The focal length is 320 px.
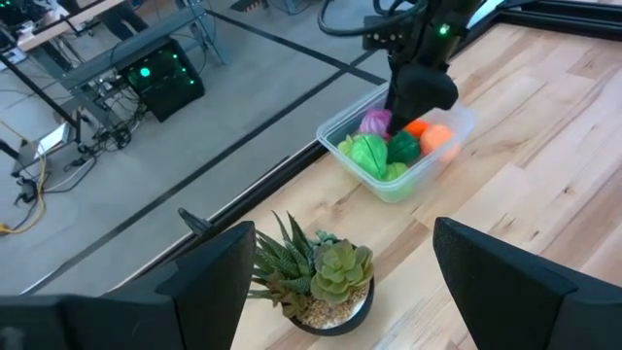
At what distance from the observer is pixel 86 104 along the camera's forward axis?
2596 mm

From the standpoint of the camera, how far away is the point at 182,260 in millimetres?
76

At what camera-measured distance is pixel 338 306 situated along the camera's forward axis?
12.08 inches

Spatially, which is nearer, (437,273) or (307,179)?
(437,273)

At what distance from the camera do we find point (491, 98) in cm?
51.7

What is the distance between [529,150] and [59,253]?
2457mm

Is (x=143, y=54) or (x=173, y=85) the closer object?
(x=143, y=54)

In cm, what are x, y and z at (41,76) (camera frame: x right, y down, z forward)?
(-230.8, -86.4, 263.8)

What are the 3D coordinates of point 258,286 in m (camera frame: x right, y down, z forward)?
(-0.061, 0.118, 0.343)

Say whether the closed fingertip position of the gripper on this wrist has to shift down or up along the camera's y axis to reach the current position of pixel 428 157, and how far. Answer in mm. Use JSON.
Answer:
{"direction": "up", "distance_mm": 45}

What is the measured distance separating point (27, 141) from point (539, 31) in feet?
12.769

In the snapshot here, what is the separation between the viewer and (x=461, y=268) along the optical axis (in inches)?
3.48

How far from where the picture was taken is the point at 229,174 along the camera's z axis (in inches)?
76.27

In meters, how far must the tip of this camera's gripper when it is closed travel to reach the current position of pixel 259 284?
0.238

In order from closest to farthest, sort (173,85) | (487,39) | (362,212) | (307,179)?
1. (362,212)
2. (307,179)
3. (487,39)
4. (173,85)

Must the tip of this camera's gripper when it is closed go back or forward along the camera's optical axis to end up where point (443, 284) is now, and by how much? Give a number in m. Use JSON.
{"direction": "forward", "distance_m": 0.241}

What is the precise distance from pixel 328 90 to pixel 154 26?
1.554 metres

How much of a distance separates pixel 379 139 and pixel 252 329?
29.0 cm

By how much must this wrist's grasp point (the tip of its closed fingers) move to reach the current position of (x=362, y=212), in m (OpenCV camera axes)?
(0.059, 0.029, 0.334)

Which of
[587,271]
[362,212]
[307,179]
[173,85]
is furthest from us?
[173,85]

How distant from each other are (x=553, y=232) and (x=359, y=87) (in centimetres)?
190.3

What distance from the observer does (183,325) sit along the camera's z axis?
6.2 cm

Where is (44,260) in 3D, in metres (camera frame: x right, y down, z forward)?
(-1.672, 0.506, 1.930)

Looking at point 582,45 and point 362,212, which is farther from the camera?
point 582,45

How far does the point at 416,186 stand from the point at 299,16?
3317 millimetres

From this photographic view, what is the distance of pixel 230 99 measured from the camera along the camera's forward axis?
2.533 meters

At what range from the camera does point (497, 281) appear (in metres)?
0.073
